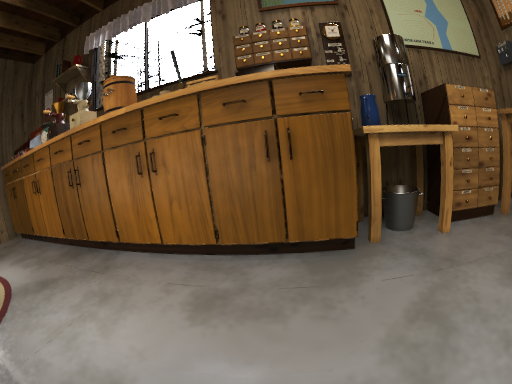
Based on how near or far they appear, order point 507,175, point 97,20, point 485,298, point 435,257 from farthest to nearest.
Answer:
point 97,20, point 507,175, point 435,257, point 485,298

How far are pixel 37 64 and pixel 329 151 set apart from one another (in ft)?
13.051

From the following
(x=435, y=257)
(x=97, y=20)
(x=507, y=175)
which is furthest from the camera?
(x=97, y=20)

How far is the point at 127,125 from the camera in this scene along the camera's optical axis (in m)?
1.145

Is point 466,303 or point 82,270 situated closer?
point 466,303

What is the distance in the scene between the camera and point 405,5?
1.174m

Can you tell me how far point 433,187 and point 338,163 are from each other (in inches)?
39.16

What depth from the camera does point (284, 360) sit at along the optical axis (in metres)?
0.511

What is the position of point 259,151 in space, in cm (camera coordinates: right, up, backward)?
(1.6, 18.2, -104.3)

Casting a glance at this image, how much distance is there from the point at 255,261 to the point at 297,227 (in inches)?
11.05

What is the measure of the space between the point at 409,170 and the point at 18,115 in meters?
4.484

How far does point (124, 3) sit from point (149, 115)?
5.925ft

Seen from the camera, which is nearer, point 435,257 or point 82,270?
point 435,257

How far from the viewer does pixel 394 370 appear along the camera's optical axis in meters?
0.386

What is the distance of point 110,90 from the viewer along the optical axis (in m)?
1.071

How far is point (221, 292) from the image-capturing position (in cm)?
89.1

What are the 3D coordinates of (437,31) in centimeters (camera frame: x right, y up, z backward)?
(147.0, 130.0, -116.2)

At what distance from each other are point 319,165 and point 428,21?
66.62 inches

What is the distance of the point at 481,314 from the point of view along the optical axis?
16.59 inches

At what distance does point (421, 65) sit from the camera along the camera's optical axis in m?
1.285

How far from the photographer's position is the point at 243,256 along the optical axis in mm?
1224

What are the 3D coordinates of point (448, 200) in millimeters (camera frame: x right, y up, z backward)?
(1093, -48, -1013)

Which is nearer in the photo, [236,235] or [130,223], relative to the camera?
[236,235]
